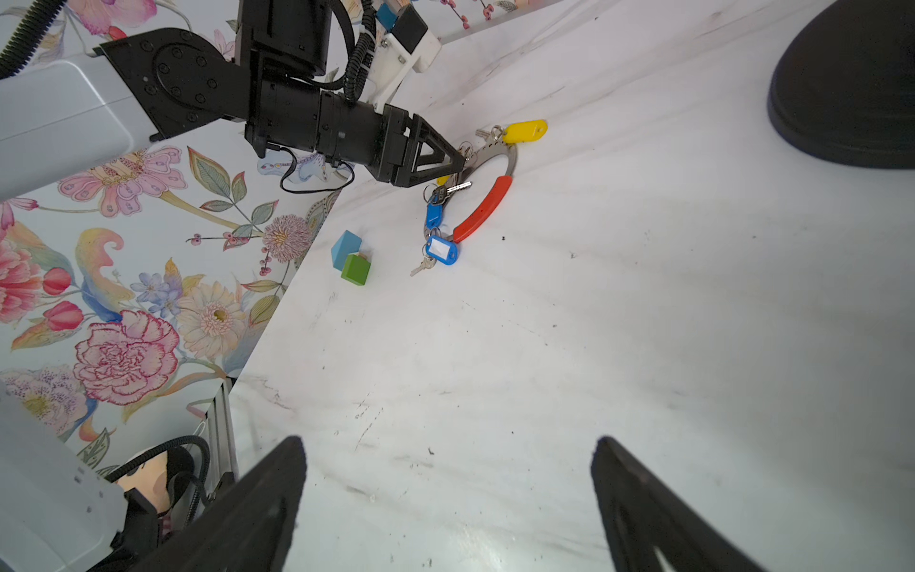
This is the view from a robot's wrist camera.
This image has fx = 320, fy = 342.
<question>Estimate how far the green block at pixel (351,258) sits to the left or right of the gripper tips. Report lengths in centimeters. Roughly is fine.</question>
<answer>Left 12 centimetres.</answer>
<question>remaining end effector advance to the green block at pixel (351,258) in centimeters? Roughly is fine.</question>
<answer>32 centimetres.</answer>
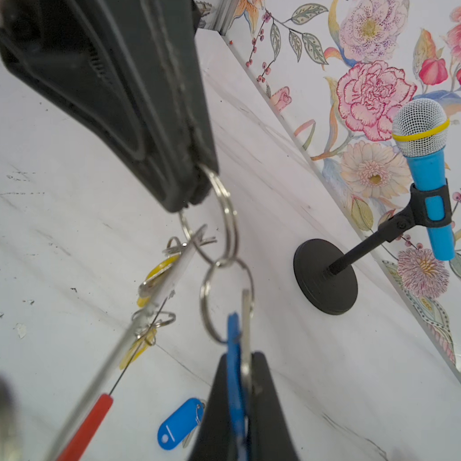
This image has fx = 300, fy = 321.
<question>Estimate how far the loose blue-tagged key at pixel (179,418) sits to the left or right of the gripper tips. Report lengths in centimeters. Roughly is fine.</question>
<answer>Left 6 centimetres.</answer>
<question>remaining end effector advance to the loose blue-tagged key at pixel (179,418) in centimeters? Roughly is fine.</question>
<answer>11 centimetres.</answer>
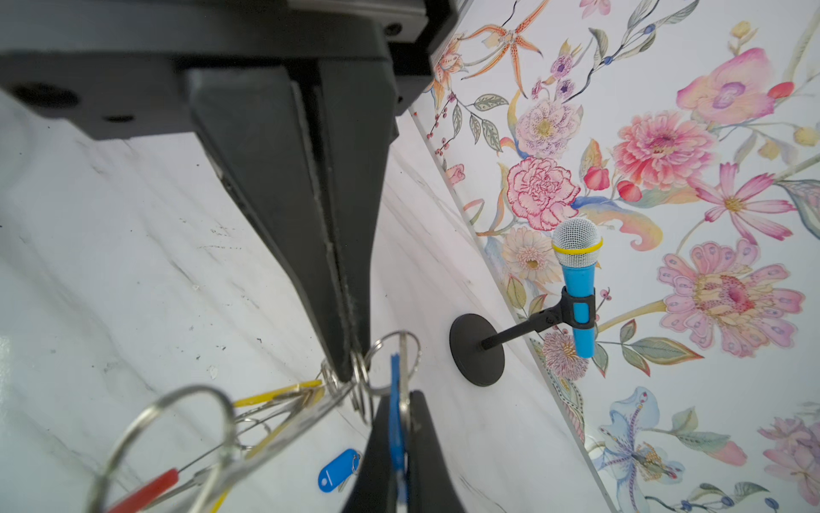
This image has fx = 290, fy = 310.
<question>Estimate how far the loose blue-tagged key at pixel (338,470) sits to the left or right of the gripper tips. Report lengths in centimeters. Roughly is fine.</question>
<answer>Left 7 centimetres.</answer>
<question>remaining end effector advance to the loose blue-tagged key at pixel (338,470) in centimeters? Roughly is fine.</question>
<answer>12 centimetres.</answer>
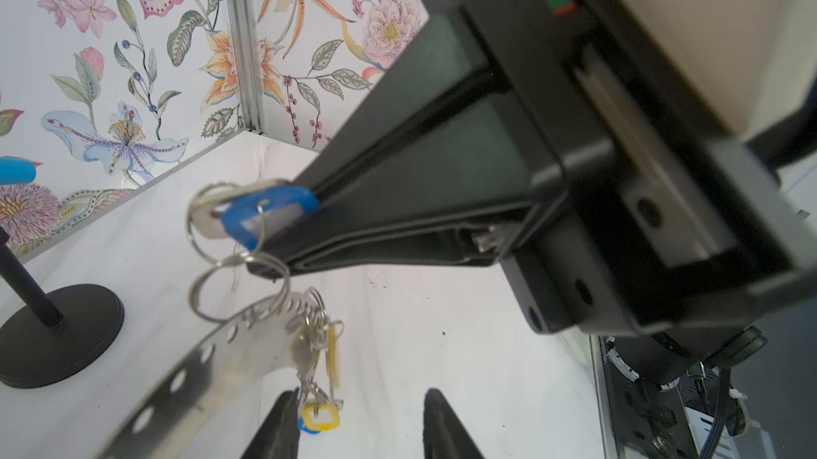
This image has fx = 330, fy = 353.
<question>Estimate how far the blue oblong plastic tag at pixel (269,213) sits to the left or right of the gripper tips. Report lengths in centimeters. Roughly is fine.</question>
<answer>Left 2 centimetres.</answer>
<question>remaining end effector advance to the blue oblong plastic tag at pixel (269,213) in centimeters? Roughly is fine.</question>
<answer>1 centimetre.</answer>
